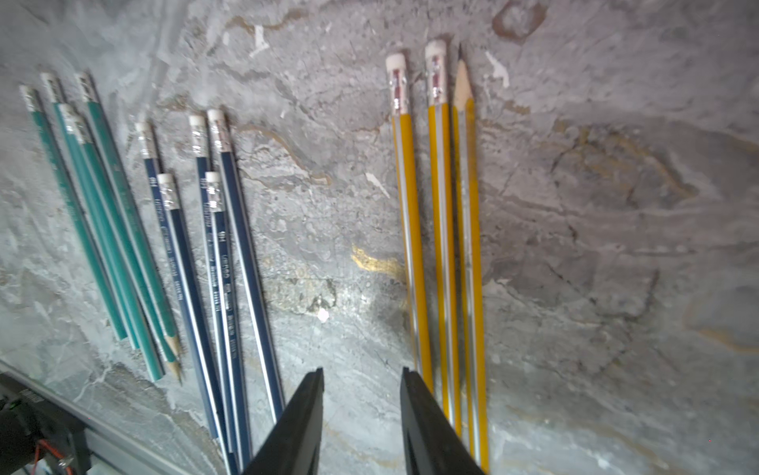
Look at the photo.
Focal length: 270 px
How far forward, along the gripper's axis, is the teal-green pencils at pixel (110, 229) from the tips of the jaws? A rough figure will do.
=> 10 centimeters in the pointing direction.
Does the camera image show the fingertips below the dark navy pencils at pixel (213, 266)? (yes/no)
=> Yes.
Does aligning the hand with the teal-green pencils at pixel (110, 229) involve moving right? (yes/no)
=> no
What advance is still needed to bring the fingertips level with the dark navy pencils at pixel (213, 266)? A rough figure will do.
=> 6 centimeters ahead.
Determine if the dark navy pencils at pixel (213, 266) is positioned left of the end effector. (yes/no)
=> yes
